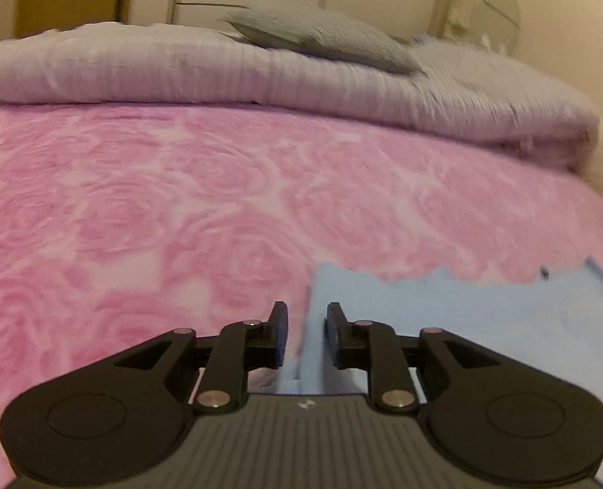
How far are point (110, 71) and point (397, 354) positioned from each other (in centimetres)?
57.0

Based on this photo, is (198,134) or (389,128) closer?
(198,134)

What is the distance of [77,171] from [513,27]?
6.074 ft

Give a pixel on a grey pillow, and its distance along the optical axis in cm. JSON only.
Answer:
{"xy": [321, 35], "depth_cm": 48.0}

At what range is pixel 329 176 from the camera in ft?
1.111

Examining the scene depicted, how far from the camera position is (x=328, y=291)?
0.649ft

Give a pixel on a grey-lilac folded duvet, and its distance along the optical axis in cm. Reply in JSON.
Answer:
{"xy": [269, 74], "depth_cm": 45.2}

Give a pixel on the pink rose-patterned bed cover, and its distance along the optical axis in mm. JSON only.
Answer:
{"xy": [185, 216], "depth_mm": 237}

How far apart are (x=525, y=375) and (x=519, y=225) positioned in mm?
399

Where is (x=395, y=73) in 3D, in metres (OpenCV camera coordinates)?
(0.197, -0.362, 0.574)

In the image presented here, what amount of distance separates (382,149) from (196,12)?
4.522ft

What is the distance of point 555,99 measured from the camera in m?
0.583

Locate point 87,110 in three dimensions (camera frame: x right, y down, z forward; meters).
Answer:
(-0.345, -0.213, 0.384)

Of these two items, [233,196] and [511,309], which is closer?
[511,309]

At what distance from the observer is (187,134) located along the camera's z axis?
1.175 ft

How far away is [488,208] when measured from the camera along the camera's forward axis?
0.377 meters

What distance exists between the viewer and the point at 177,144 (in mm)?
332

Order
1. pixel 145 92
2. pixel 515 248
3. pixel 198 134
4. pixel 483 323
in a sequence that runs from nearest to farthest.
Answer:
pixel 483 323 < pixel 515 248 < pixel 198 134 < pixel 145 92

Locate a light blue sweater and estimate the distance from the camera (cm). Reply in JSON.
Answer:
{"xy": [473, 326], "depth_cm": 19.3}

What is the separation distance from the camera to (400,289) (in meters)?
0.209

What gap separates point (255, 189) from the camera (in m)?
0.288
